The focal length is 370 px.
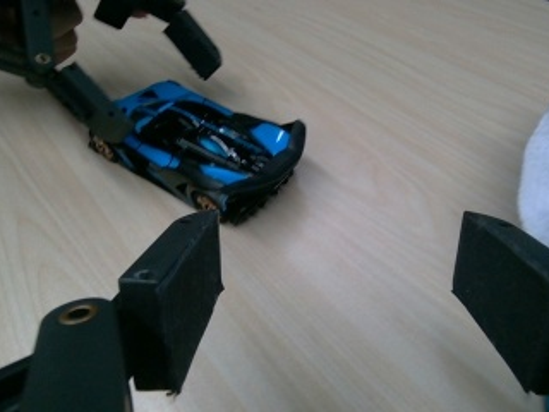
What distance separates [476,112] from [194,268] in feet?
0.861

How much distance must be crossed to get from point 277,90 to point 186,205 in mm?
129

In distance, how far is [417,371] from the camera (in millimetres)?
154

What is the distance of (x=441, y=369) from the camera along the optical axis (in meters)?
0.154

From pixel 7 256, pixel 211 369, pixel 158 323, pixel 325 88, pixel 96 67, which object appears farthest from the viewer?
pixel 96 67

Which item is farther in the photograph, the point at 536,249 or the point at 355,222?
the point at 355,222

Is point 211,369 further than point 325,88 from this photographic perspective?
No

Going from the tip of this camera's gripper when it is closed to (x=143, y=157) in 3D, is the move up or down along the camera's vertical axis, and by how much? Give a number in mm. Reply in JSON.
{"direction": "up", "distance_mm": 34}

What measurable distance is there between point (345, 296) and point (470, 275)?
0.095 metres

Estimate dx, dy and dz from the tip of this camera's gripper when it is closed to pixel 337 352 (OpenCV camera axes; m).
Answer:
(0.011, 0.058, 0.050)

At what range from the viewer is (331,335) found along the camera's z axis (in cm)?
16.7

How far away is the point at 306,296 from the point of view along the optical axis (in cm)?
18.0

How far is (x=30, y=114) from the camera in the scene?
289 mm

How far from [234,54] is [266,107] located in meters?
0.088

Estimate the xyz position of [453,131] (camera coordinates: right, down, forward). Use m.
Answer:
(0.127, -0.053, 0.254)

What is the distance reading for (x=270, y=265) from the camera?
0.632 ft

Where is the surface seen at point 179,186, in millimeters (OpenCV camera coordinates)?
(-53, -11, 214)

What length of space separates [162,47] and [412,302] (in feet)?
1.021

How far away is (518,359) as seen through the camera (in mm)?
71

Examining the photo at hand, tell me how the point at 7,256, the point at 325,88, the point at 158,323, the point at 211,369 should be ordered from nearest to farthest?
the point at 158,323 < the point at 211,369 < the point at 7,256 < the point at 325,88

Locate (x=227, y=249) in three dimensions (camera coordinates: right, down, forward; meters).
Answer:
(-0.025, 0.023, 0.201)

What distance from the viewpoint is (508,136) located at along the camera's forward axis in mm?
247

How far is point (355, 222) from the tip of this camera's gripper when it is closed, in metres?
0.100

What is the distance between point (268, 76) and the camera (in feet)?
1.018

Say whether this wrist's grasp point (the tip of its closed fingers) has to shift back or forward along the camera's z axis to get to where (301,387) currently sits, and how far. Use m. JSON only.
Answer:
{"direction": "forward", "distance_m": 0.042}

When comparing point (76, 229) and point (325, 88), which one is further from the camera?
point (325, 88)

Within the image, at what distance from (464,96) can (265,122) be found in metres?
0.167
